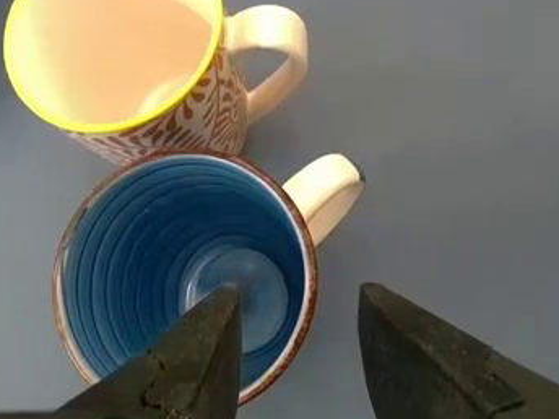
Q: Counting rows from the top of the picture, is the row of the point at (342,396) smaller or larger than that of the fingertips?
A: Larger.
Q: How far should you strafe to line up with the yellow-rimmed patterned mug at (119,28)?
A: Left: 6.8 centimeters.
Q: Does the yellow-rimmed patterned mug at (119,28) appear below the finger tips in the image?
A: No.
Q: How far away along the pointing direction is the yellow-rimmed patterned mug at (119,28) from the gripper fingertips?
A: 14.3 centimeters.
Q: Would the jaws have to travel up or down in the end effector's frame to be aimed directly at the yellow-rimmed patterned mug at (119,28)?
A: Up.
